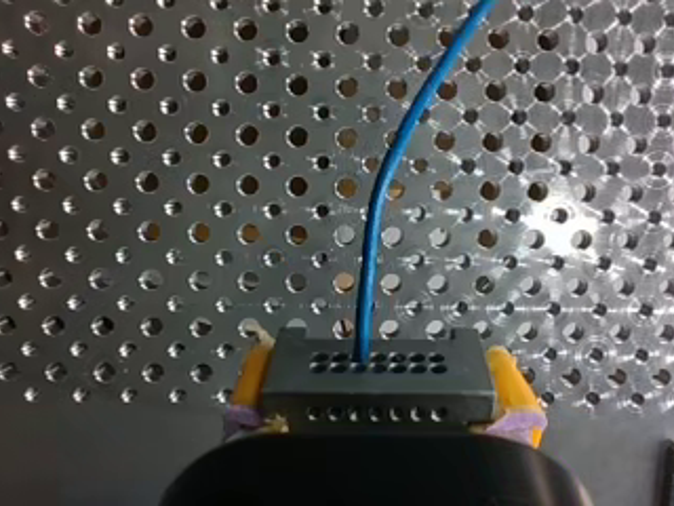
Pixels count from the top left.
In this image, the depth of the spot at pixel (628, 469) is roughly 27.8 centimeters.
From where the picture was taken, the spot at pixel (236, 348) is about 27.3 centimeters away.
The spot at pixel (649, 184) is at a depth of 26.3 centimeters.
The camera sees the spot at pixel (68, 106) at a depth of 26.1 centimeters.
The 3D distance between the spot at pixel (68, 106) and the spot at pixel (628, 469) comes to 28.5 centimeters.
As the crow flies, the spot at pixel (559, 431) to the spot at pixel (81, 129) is 23.9 centimeters.
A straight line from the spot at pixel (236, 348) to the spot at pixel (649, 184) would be 18.9 centimeters long.
